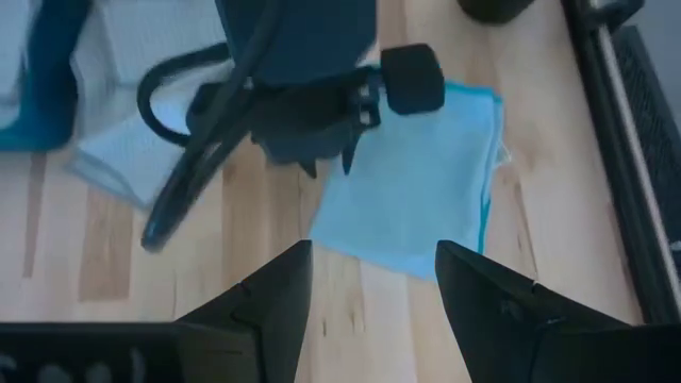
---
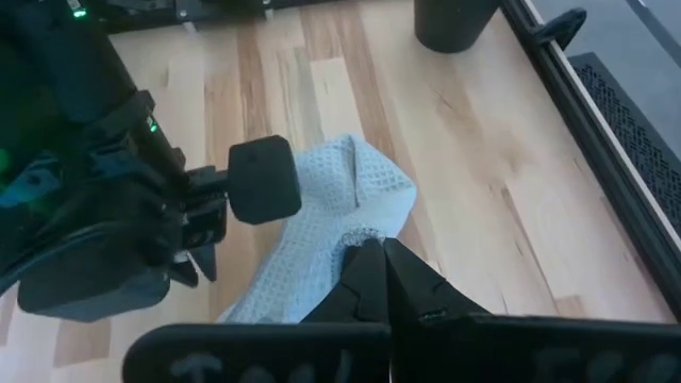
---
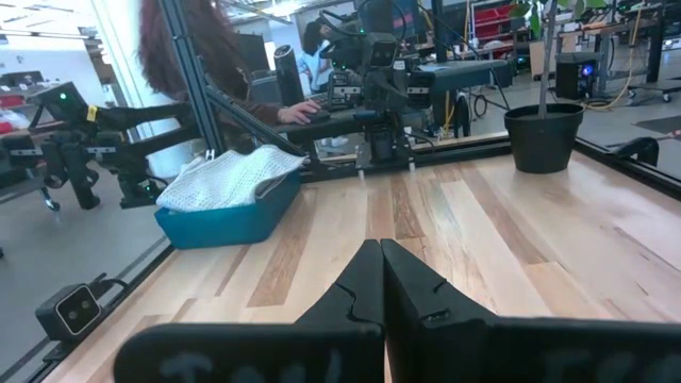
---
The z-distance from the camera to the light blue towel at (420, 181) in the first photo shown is 35.1 cm.
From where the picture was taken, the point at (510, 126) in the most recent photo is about 59.3 cm away.
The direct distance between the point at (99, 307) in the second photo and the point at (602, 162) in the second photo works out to 42.8 cm.
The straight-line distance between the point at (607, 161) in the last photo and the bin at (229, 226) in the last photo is 62.1 cm.
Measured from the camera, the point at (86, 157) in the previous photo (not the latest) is 15.5 cm away.
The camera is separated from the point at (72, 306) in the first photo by 31.6 cm.
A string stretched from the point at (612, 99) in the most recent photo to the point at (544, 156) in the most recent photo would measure 479.8 cm.
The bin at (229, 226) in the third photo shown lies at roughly 53.0 cm from the camera.
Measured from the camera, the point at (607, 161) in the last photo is 56.5 cm away.
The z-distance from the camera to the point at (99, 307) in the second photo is 15.3 cm.
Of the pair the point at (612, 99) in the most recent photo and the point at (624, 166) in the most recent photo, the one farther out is the point at (612, 99) in the most recent photo.
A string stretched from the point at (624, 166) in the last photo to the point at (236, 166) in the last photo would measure 62.2 cm.
